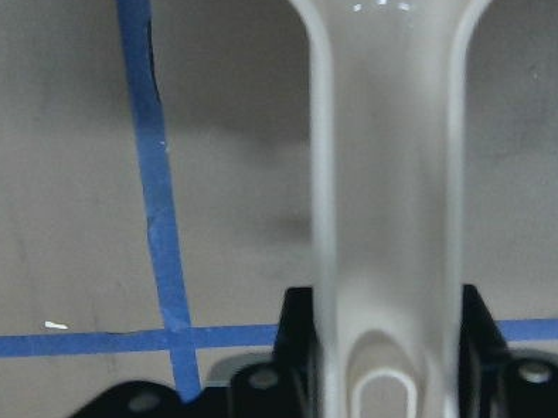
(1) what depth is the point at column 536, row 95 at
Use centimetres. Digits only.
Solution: 20.3
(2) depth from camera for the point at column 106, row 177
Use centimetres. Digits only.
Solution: 21.7
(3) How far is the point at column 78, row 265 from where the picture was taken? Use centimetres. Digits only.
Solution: 22.9
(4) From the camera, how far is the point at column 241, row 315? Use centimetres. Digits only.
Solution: 23.4
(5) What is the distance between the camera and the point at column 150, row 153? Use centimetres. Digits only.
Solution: 21.4
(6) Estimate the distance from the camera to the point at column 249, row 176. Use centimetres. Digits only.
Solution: 21.6
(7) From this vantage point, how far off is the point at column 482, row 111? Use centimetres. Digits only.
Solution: 20.5
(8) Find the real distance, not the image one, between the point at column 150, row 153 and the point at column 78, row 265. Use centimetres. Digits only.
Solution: 4.8
